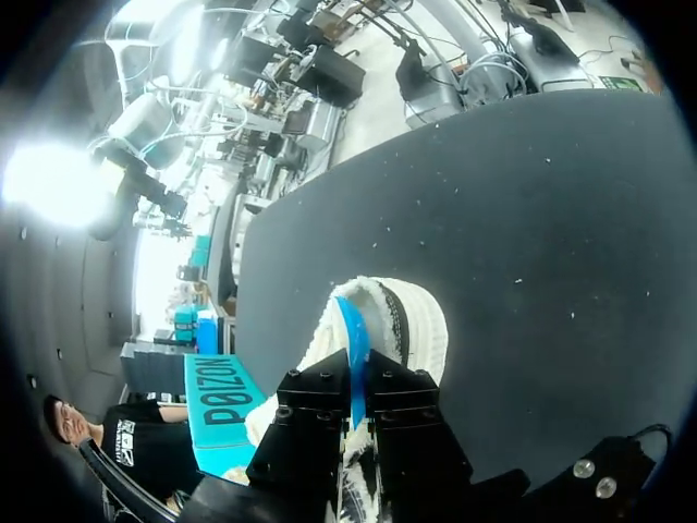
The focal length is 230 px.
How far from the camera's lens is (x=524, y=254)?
0.360 ft

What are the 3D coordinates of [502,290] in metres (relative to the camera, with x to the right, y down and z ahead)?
(0.096, 0.017, 0.119)

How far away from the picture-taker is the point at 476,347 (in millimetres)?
126

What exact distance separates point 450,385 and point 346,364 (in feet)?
0.297

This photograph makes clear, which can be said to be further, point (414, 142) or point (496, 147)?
point (414, 142)

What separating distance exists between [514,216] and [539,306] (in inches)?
2.31

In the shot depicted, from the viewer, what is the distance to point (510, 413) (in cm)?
9.2

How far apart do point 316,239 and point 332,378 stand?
265 mm

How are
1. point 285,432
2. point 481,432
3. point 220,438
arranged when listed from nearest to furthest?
point 285,432 → point 481,432 → point 220,438

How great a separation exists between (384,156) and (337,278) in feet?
0.495

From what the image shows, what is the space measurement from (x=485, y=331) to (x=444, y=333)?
0.093 feet

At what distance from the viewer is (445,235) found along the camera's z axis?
16.1cm

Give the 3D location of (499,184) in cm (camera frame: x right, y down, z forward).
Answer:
(10.4, -5.4, 12.7)

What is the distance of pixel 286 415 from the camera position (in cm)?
6.6

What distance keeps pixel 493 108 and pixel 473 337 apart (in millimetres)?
178

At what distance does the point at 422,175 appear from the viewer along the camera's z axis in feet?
0.618

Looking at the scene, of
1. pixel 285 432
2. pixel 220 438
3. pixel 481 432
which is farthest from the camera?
pixel 220 438

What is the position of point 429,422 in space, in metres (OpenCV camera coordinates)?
(0.028, 0.054, 0.061)

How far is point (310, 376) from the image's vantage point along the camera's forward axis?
3.31 inches

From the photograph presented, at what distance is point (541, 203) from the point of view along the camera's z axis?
0.331ft

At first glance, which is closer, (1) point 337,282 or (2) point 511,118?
(2) point 511,118

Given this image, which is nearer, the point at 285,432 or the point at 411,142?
the point at 285,432

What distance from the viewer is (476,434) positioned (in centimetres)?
10.4
